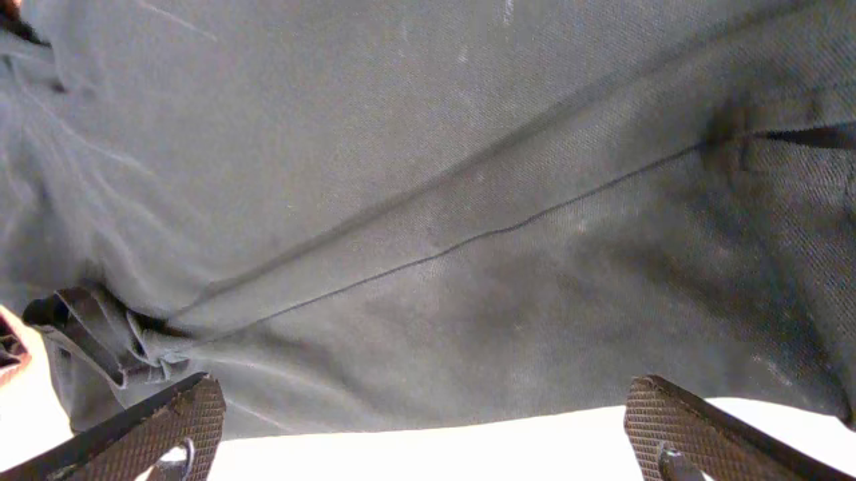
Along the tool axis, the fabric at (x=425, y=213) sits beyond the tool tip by 10.6cm.
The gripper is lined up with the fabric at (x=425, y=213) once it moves 0.0cm right and 0.2cm up.
